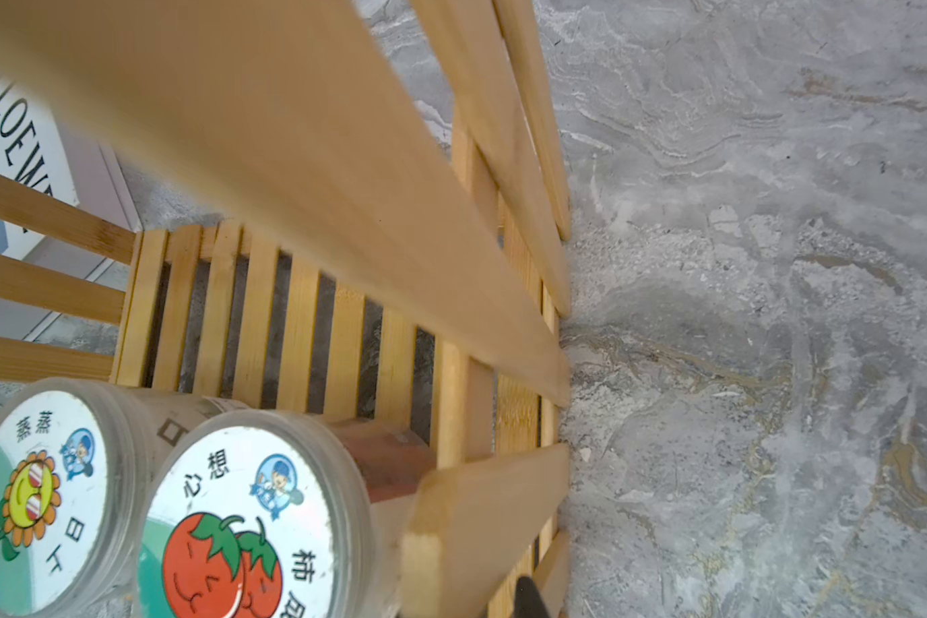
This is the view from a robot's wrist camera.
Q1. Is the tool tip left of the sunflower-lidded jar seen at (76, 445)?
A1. no

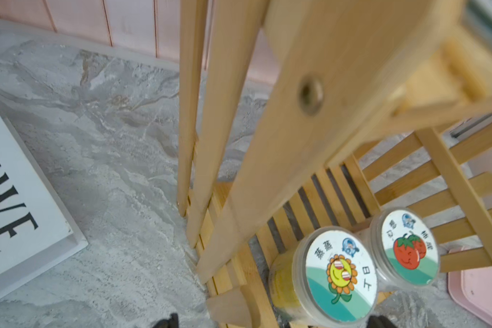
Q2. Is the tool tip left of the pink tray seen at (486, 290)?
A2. yes

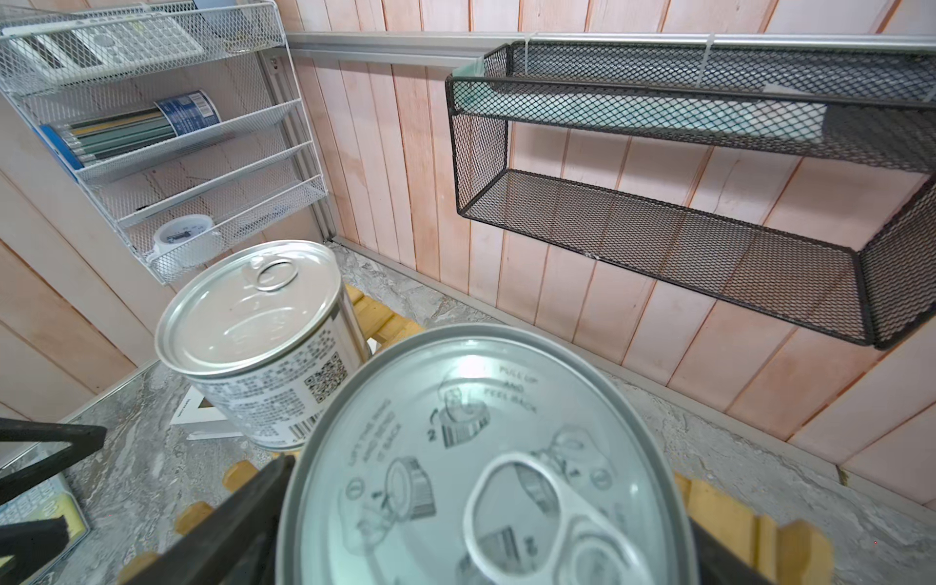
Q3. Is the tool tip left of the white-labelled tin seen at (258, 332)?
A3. no

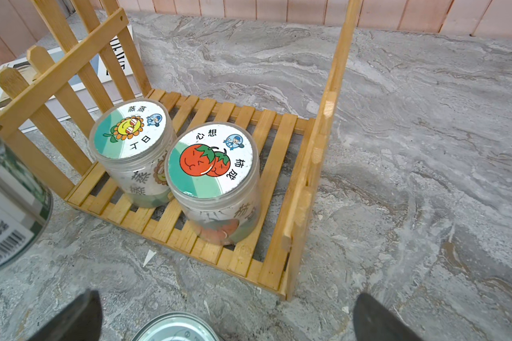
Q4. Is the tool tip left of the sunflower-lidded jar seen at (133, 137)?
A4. no

